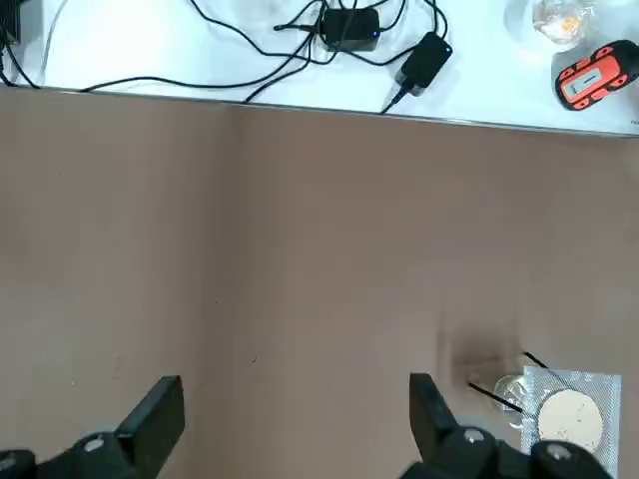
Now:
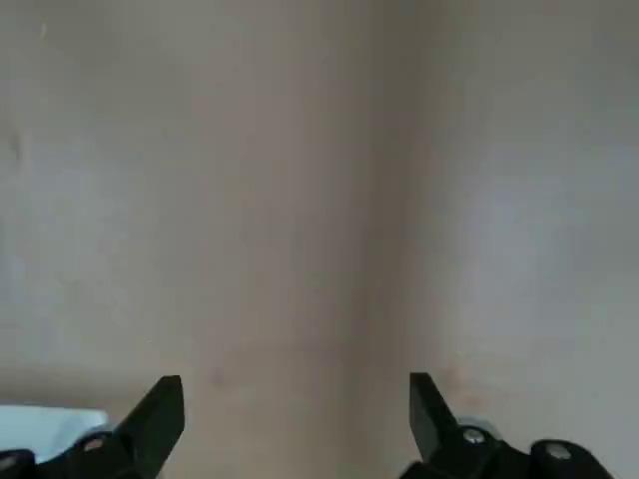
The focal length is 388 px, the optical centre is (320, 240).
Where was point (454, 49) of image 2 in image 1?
[256, 244]
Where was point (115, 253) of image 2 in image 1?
out of view
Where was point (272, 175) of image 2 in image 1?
[118, 332]
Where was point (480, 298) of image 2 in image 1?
[293, 438]
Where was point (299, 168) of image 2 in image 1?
[140, 327]
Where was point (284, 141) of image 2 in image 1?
[130, 307]
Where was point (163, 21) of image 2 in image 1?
[50, 225]
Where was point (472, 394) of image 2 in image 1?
out of view
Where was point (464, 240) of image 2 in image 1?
[274, 386]
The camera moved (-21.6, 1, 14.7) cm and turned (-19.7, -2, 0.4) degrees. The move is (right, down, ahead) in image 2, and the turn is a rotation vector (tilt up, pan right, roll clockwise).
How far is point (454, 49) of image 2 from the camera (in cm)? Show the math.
Match in image 1: (256, 244)
Lens distortion: small
Corrected for the turn = (256, 244) rotated by (19.7, 2, -0.4) degrees = (266, 106)
Disparity in x = 266 − 454 = -188 px
Pixels from centre = 266 − 320 = -54 px
Depth = (focal length × move right − pixels from centre × move ahead) / disparity = (388 × (-21.6) − (-54) × 14.7) / (-188) = (-8380.8 − (-793.8)) / (-188) = -7587 / (-188) = 40.4 cm
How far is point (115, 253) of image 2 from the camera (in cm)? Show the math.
Match in image 1: out of view, so can't triangulate
Depth by eye ≈ 44.1 cm
